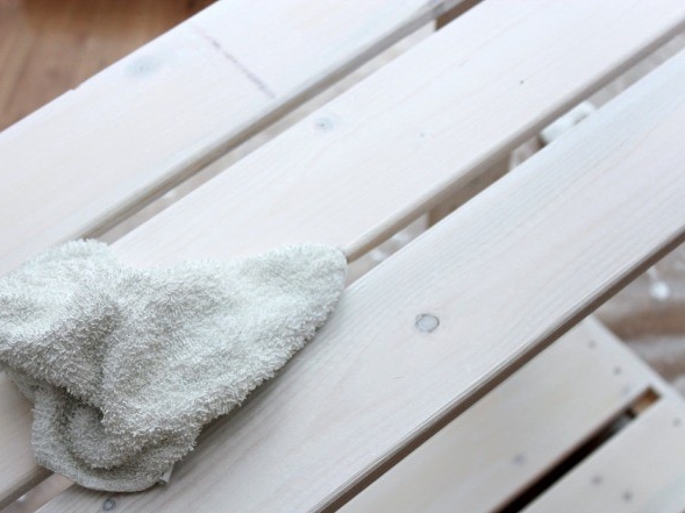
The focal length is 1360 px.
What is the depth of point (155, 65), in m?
0.83
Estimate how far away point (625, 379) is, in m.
1.02
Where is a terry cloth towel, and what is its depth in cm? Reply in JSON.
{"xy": [143, 349], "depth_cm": 71.5}
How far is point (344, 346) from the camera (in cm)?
73.6
